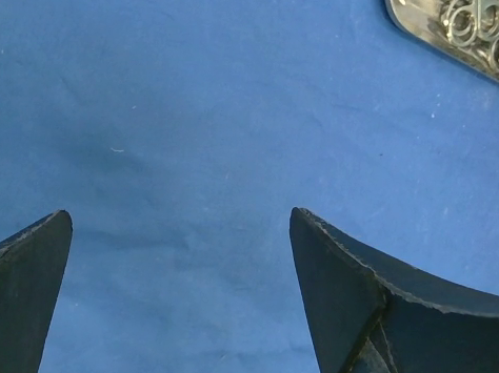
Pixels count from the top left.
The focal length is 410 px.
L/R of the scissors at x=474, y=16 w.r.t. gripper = right
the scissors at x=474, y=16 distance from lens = 297 mm
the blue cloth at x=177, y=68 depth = 243 mm
